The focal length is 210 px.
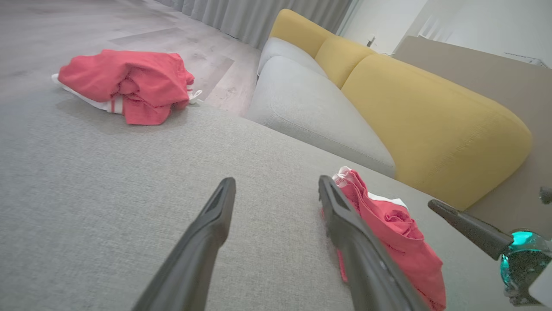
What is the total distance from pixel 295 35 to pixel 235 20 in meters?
1.222

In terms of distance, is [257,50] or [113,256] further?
[257,50]

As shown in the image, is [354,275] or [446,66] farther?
[446,66]

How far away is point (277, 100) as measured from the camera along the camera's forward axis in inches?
28.85

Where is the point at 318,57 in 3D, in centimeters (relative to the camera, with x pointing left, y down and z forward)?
(-49.5, -126.8, 247.6)

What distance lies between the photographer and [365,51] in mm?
1599

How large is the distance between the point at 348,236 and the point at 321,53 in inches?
108.79

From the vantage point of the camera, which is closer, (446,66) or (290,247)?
(290,247)

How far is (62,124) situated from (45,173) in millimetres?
87

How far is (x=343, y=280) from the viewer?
0.234 m

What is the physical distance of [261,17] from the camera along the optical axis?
124.63 inches

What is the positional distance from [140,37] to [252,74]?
0.968 m

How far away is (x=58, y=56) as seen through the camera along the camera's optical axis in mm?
961

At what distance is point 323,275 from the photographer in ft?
0.751

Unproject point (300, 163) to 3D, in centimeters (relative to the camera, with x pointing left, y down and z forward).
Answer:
(-4.4, -0.2, 38.3)

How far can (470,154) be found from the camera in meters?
0.664

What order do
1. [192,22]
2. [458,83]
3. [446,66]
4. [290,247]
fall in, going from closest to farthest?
[290,247]
[458,83]
[446,66]
[192,22]

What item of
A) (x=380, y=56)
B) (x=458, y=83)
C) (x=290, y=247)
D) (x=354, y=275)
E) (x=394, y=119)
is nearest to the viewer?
(x=354, y=275)

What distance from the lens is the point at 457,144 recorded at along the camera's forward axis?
0.675m

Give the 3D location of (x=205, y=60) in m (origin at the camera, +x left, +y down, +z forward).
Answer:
(0.614, -0.911, 1.825)

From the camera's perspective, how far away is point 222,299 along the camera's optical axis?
175 mm

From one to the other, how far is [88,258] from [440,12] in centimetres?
231.1

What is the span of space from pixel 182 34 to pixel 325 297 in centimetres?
264.3
